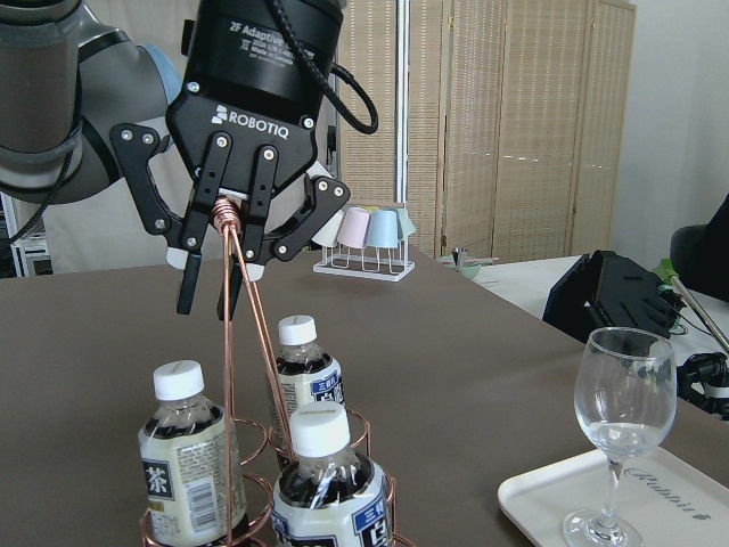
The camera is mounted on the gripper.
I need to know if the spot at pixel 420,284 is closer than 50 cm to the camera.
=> no
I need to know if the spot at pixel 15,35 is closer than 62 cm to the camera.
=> yes
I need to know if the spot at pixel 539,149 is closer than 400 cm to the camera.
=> yes
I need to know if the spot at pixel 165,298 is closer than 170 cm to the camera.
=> yes
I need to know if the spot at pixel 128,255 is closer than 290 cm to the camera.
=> yes
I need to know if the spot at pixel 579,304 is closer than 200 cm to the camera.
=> yes
